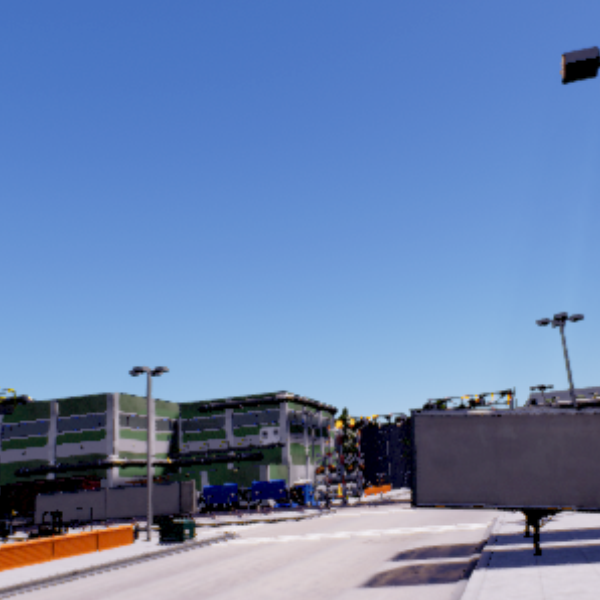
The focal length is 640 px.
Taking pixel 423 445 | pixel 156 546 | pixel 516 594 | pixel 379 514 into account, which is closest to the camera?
pixel 516 594

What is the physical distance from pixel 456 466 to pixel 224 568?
10.1m

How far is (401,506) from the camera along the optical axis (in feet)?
187

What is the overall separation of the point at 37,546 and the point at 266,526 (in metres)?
19.3

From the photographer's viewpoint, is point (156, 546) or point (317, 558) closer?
point (317, 558)

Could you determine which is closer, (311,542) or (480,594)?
(480,594)

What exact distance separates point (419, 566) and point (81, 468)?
65.9m

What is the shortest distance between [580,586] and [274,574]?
1078 cm

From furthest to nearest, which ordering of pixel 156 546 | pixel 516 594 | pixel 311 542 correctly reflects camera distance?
pixel 156 546 → pixel 311 542 → pixel 516 594

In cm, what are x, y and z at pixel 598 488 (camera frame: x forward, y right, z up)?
(1707, 830, -521)

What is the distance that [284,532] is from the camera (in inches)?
1517

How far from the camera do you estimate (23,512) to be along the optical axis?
74484mm

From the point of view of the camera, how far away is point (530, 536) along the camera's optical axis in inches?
869

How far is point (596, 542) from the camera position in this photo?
18.9 m

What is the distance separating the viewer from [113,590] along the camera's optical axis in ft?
67.6

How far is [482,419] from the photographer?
18530 mm

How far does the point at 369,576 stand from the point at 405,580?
1607 millimetres

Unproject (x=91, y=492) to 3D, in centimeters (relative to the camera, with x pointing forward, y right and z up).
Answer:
(6056, -1860, -1764)

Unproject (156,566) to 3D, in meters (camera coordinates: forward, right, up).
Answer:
(26.39, -5.60, -10.74)

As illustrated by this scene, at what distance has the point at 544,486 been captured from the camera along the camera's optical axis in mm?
17549

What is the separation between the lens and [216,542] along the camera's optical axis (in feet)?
115

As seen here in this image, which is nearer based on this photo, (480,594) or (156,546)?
(480,594)

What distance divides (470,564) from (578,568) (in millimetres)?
4187
